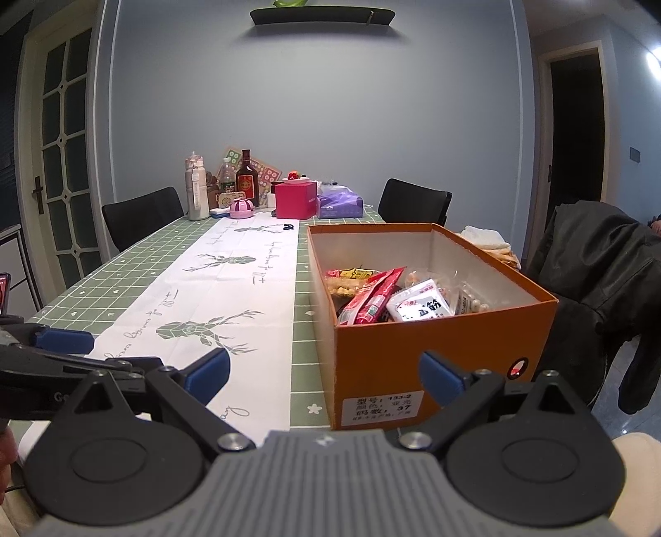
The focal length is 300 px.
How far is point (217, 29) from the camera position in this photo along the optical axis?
3.197 feet

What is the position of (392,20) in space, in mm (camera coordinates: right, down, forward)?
(296, -1144, 988)

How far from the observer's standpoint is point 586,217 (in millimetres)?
548

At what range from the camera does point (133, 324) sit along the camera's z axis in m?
0.41

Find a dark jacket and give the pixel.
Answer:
(603, 272)

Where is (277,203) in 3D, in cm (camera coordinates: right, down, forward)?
(-16.4, -25.8, 102.8)

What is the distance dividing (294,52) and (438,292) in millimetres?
1242

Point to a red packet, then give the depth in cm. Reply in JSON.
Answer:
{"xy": [374, 299], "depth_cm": 34.3}

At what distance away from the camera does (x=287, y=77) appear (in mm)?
1099

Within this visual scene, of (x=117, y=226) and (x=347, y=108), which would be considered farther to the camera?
(x=347, y=108)

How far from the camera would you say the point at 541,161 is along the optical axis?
7.542 feet

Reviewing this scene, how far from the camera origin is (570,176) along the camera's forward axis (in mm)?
1964

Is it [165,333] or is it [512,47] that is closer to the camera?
[165,333]

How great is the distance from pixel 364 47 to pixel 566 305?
4.026 ft

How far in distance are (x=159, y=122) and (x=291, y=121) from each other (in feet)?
2.04

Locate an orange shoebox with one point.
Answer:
(434, 347)

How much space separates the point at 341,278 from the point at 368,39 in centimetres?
120.7

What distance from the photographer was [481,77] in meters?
1.09

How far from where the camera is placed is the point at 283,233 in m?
0.88
